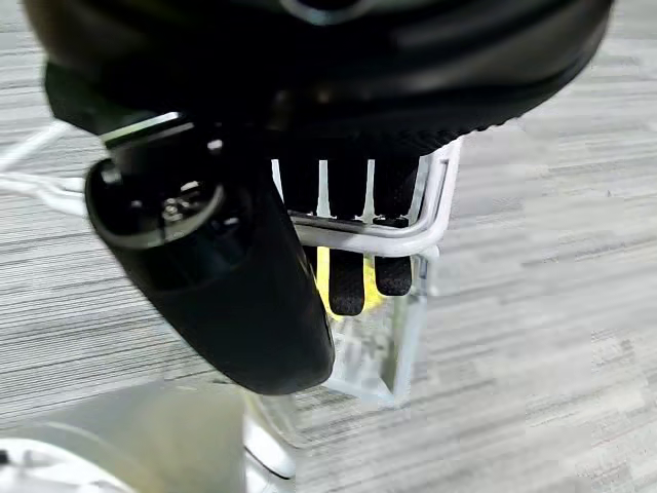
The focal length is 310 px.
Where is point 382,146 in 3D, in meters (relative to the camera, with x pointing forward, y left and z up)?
(0.062, -0.011, 0.022)

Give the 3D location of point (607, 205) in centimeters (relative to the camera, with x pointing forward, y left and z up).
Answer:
(85.1, -76.8, 13.7)

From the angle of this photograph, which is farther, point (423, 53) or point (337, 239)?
point (337, 239)

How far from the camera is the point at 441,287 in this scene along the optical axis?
0.703 metres

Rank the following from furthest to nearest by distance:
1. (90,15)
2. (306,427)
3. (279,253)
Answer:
(306,427) > (279,253) > (90,15)

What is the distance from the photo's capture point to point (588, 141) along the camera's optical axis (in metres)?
0.936

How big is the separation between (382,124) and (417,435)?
669 millimetres

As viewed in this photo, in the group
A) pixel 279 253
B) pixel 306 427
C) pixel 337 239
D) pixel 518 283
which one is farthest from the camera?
pixel 518 283

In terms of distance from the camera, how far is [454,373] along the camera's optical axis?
0.639 meters

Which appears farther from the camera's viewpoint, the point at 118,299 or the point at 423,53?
the point at 118,299

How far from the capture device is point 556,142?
3.010 feet

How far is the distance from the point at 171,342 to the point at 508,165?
37.03 inches

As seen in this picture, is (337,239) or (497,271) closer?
(337,239)

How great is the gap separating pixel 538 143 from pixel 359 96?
1.096 m

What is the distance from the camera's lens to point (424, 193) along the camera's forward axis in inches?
4.40

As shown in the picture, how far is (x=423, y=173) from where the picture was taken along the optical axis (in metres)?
0.113

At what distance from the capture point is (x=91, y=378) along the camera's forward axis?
1.836 ft

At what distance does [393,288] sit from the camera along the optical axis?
5.01 inches

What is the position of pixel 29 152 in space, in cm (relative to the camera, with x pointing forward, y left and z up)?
(69.4, 67.7, 23.3)

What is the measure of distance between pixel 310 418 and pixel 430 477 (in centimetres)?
24.4

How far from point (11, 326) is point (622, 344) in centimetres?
128.0

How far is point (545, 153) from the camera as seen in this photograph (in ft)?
2.933

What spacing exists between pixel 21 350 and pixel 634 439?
1231mm
